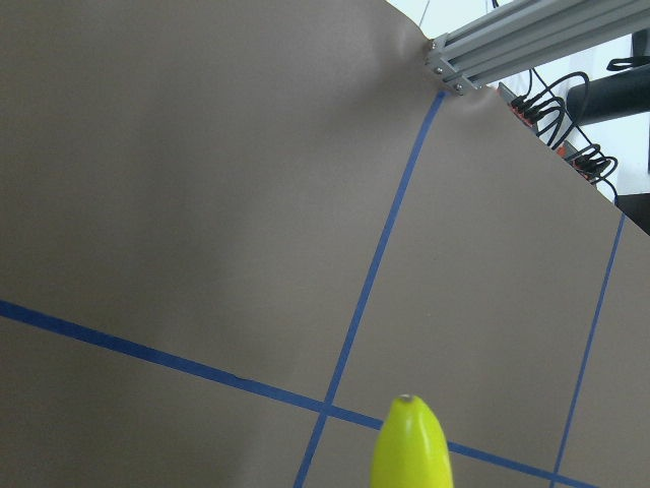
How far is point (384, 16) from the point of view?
1.578 ft

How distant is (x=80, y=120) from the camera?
345 millimetres

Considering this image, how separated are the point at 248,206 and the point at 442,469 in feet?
0.918

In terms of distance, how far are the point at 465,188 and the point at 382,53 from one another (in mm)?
178

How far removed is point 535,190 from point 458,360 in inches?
9.59

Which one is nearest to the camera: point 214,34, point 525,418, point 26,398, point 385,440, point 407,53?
point 385,440

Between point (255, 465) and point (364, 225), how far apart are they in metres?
0.244

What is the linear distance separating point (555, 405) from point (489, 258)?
0.240 meters

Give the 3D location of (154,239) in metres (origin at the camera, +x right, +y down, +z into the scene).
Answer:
(-0.134, -0.005, 0.372)

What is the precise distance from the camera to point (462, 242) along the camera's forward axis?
1.780ft

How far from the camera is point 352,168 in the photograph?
0.465 metres

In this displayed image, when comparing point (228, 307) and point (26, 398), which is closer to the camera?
point (26, 398)

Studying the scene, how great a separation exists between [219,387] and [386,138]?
0.289m

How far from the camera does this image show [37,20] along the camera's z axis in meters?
0.330

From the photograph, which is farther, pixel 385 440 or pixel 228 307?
pixel 228 307

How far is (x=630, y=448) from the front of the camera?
733 millimetres

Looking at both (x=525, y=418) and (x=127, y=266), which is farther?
(x=525, y=418)

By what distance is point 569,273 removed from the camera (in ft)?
2.121

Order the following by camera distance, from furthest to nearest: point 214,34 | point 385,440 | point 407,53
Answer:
point 407,53
point 214,34
point 385,440

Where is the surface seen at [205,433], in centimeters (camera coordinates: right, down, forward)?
(-10.0, 15.7, 39.4)

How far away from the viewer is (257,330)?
41.7cm

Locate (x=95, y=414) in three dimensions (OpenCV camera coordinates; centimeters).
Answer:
(-17.1, 12.6, 35.2)

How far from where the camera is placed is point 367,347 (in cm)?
47.7
